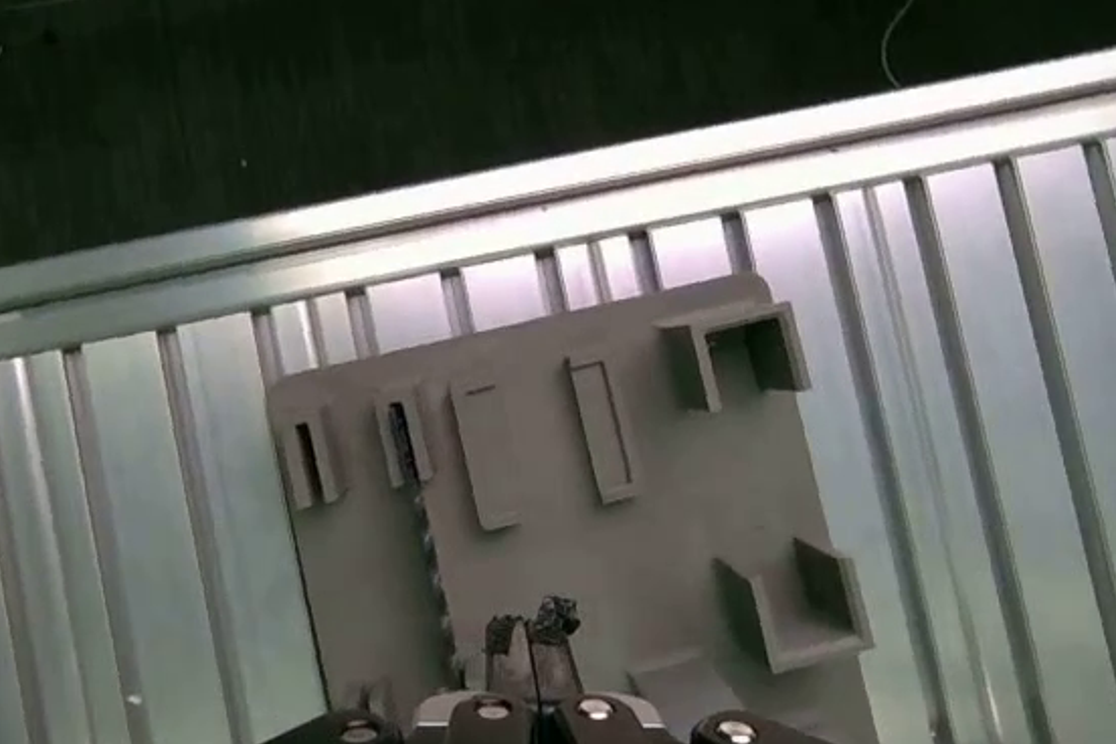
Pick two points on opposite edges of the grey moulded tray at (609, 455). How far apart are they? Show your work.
Physical size ≈ 20.7 cm
Opposite edges: (315, 623), (822, 510)
Size in pixels = √((822 − 315)² + (623 − 510)²) = 519 px
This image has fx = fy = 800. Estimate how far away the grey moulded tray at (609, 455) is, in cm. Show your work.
Distance = focal length × physical size / size in pixels = 800 × 20.7 / 519 = 31.9 cm
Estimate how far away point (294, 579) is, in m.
0.321
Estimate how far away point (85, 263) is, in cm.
32.9
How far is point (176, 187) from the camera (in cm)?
117.2
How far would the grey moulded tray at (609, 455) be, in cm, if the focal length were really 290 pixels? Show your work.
Distance = focal length × physical size / size in pixels = 290 × 20.7 / 519 = 11.6 cm
